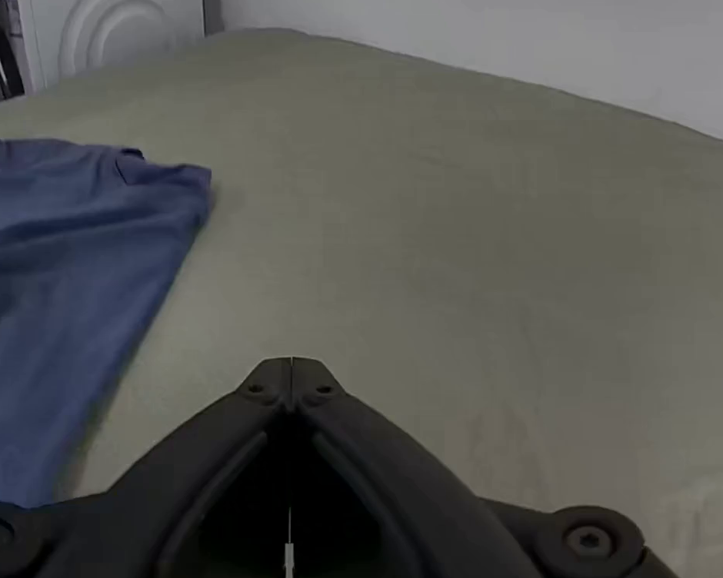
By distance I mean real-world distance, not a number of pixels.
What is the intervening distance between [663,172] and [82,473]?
2.297ft

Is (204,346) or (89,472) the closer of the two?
(89,472)

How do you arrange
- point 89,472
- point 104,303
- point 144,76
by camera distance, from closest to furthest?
point 89,472 < point 104,303 < point 144,76

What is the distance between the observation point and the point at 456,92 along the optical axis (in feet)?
2.311

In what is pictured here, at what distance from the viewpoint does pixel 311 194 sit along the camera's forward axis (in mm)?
400

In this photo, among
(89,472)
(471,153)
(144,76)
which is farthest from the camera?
(144,76)

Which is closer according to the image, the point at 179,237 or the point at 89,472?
the point at 89,472

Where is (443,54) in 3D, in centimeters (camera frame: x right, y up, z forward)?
(20.8, 53.4, 91.1)

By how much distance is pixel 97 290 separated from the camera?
0.909 feet

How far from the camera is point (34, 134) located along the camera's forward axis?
446 mm

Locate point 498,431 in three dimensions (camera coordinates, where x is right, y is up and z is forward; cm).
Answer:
(7.7, -8.2, 23.6)

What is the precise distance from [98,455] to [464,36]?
100.7cm

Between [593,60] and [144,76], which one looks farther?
[593,60]

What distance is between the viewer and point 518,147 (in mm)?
531

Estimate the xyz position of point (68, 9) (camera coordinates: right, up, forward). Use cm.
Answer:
(-61.5, 55.7, 63.5)

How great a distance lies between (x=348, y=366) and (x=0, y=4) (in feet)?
3.189

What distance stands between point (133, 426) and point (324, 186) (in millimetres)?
282

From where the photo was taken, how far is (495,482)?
0.213 m

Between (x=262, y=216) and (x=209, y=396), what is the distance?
183 millimetres

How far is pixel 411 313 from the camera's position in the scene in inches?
11.78

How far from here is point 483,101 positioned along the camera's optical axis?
675 mm

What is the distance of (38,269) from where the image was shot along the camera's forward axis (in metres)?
0.277

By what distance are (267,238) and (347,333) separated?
0.380 ft
